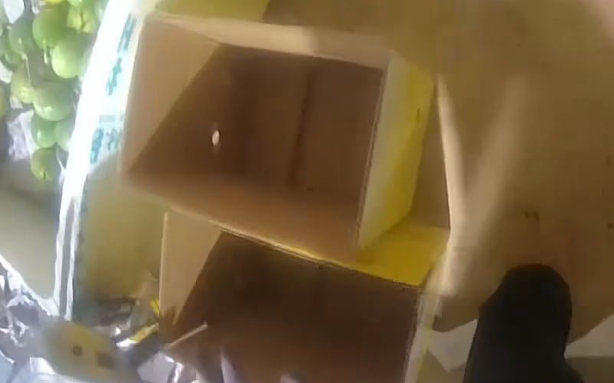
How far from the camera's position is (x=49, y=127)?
0.611 metres

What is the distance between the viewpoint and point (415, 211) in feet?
2.048

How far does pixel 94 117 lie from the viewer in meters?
0.469

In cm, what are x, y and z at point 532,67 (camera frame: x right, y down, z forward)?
(29.3, -15.9, 55.1)

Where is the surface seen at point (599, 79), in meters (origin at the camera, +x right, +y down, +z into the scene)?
(0.384, -0.139, 0.524)

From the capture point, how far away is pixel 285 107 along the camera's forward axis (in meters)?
0.674

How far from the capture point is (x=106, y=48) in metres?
0.449

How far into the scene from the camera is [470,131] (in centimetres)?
58.9

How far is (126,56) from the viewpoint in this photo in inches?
18.24

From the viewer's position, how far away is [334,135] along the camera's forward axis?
67.7cm

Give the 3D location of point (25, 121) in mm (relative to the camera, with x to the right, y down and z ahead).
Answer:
(-446, -85, 638)

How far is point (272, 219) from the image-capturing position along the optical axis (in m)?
0.721
